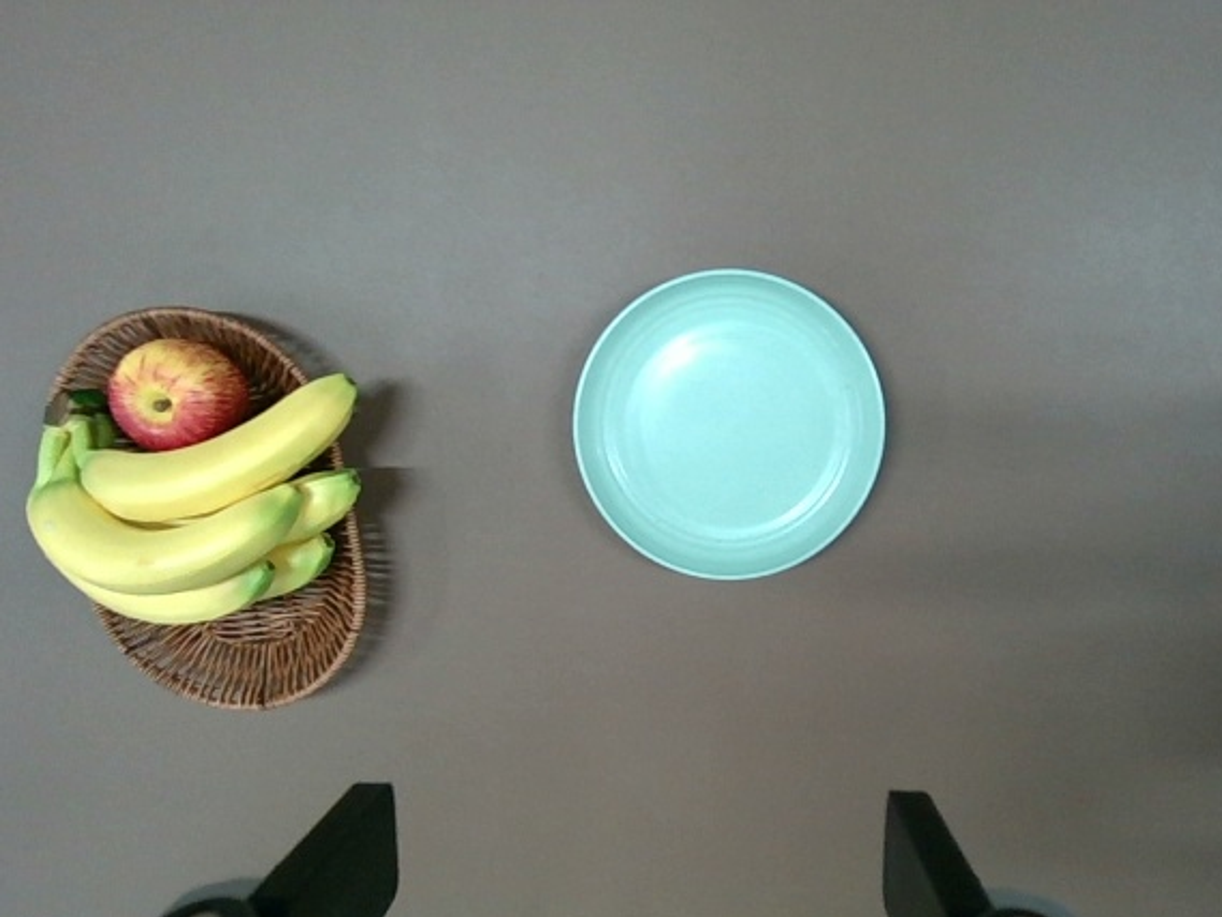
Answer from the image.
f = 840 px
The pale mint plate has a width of 0.200 metres.
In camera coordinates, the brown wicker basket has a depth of 0.605 metres.
